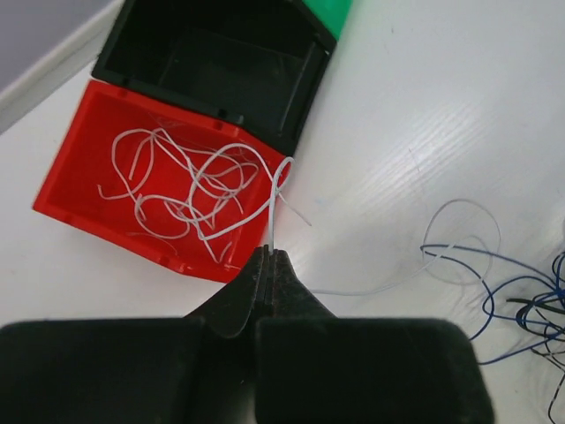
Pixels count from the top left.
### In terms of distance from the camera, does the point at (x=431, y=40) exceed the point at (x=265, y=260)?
Yes

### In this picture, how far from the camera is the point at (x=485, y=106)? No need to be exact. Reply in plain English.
The camera is separated from the point at (x=485, y=106) by 0.33 m.

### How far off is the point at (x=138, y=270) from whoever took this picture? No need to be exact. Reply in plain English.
The scene depth at the point at (x=138, y=270) is 0.34 m.

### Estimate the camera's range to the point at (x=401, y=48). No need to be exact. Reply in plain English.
The point at (x=401, y=48) has a depth from the camera of 0.34 m.

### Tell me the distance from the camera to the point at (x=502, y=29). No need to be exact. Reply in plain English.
From the lens, the point at (x=502, y=29) is about 0.33 m away.

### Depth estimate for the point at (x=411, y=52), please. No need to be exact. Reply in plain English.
In this image, the depth of the point at (x=411, y=52) is roughly 0.34 m.

